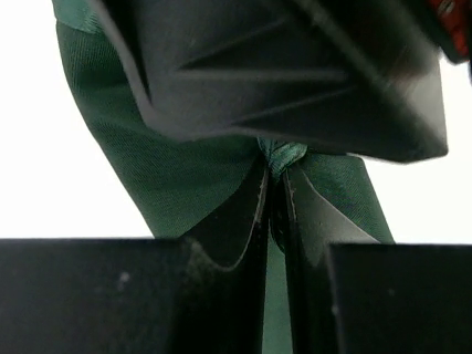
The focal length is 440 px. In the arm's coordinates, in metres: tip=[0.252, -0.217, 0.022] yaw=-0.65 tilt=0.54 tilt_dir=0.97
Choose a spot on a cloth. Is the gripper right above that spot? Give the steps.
Cloth: at (176, 181)
Spot straight below the gripper: (275, 154)
Error right in the image ≈ -0.031 m
Error up in the image ≈ 0.001 m
Image right, in the arm's axes = (cos(yaw), sin(yaw)) = (cos(-0.65), sin(-0.65)) = (0.796, -0.605)
Image up, in the arm's axes = (-sin(yaw), cos(yaw)) = (0.605, 0.796)
Move = error right · image right + error up · image up = -0.031 · (0.796, -0.605) + 0.001 · (0.605, 0.796) = (-0.024, 0.020) m
Target = tip + move = (0.252, -0.217) + (-0.024, 0.020) = (0.228, -0.197) m
Distance to move = √((-0.024)² + 0.020²) = 0.031 m
Lined up (within 0.02 m)? 0.031 ≥ 0.02, so no
